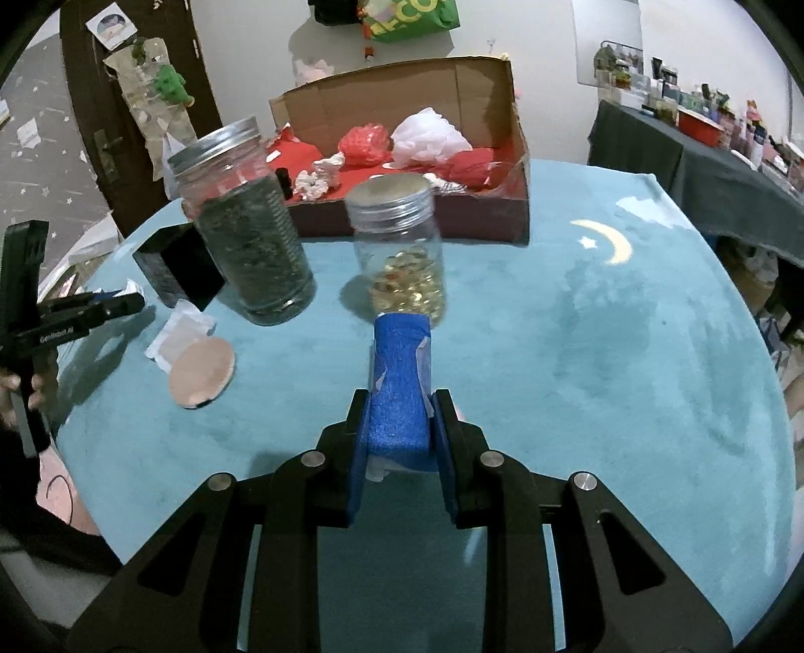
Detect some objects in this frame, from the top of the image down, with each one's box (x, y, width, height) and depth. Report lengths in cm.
cardboard box: [270, 57, 260, 187], 32.5 cm
white plastic bag: [391, 107, 82, 59], 30.6 cm
glass jar: [169, 118, 147, 207], 13.1 cm
red plastic bag: [338, 124, 52, 43], 34.6 cm
white plastic bag: [162, 133, 23, 68], 91.9 cm
red plastic bag: [434, 148, 64, 41], 26.2 cm
crumpled white paper: [313, 152, 32, 37], 29.0 cm
crumpled white paper: [294, 170, 35, 31], 31.1 cm
glass jar: [345, 173, 100, 150], 13.3 cm
black box: [133, 223, 92, 87], 18.9 cm
crumpled white paper: [145, 299, 71, 74], 19.9 cm
beige round disc: [169, 337, 66, 71], 16.0 cm

